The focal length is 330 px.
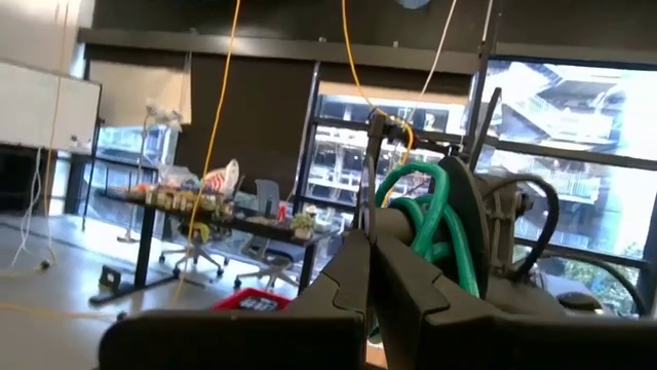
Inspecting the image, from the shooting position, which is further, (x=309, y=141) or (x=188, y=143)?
(x=188, y=143)

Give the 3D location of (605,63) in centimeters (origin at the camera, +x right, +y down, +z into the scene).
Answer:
(244.4, -111.7, 293.6)

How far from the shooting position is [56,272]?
2796 millimetres

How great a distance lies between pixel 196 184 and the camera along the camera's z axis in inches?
101.98

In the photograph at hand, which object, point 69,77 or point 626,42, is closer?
point 626,42

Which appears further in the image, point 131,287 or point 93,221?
point 93,221

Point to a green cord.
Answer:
(426, 211)

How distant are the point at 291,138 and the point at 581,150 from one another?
9.211 ft

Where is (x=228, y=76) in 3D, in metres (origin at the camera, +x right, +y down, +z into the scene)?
(-1.147, -1.239, 3.675)

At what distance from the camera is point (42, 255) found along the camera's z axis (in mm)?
3104

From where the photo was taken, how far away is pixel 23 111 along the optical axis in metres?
3.55

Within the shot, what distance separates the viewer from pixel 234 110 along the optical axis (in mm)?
3663

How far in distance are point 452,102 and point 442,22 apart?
29.47 inches

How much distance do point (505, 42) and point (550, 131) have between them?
0.94 m

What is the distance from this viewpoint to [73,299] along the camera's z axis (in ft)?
7.93

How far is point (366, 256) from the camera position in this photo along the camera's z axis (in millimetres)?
81

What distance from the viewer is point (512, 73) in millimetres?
3152

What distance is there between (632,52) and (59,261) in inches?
211.04
